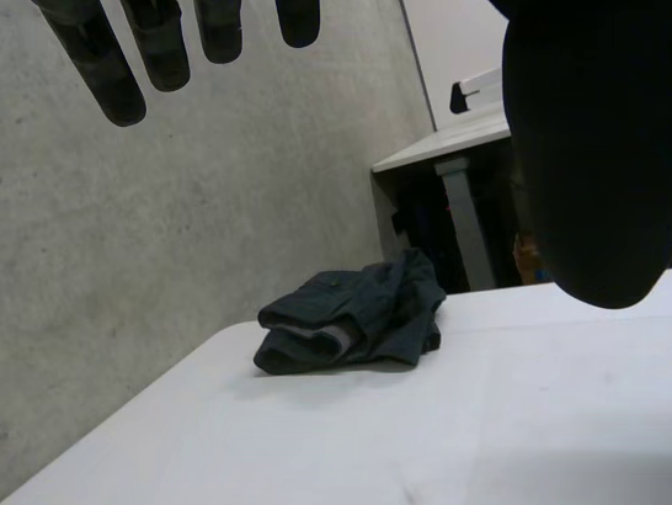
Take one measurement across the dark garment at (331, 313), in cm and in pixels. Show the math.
True size ≈ 25.5 cm
Edge pixels: (258, 318), (439, 306)
Size in the image = √((439 − 258)² + (318 − 306)²) = 181 px
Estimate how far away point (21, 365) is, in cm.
62.2
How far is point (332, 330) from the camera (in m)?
0.59
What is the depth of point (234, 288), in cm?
101.6
